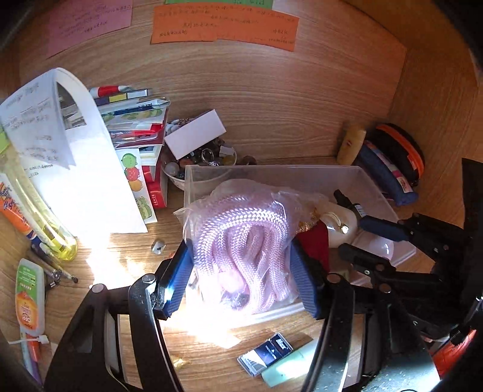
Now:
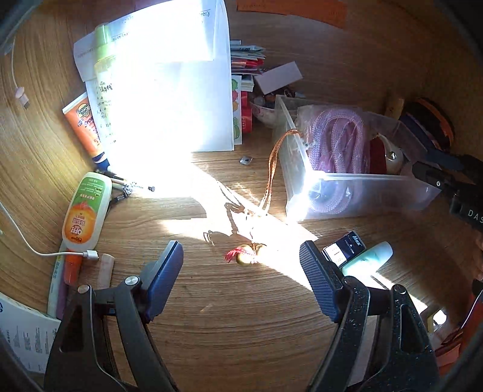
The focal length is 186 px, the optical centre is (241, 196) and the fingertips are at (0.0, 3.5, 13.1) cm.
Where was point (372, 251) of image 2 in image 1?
[298, 353]
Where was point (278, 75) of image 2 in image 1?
[193, 133]
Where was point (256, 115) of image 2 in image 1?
[172, 182]
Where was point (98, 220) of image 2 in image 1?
[39, 309]
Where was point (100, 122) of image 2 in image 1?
[21, 204]
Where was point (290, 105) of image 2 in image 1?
[205, 175]
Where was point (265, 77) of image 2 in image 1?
[177, 137]
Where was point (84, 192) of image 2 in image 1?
[22, 282]
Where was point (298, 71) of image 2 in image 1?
[219, 124]
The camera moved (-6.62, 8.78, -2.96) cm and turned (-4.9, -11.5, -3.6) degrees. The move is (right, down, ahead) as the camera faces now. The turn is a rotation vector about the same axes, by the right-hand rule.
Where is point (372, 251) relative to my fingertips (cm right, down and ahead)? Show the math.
Same point in image 1: (298, 353)
Lens distortion: too large to triangulate
Estimated depth ≈ 15.2 cm
Right of the camera ≈ 13.6 cm
Down from the camera ≈ 5.8 cm
From the fingertips = (right, down, depth) - fingertips = (13.6, 5.8, 15.2) - (0.0, 3.5, 13.1) = (13.6, 2.3, 2.1) cm
Between the fingers? no
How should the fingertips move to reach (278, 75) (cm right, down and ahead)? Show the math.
Same point in image 1: (193, 133)
Lens distortion: too large to triangulate
Estimated depth ≈ 23.5 cm
Right of the camera ≈ 5.6 cm
Down from the camera ≈ -18.3 cm
From the fingertips = (right, down, depth) - fingertips = (5.6, -18.3, 23.5) - (0.0, 3.5, 13.1) = (5.6, -21.8, 10.4) cm
Between the fingers? no
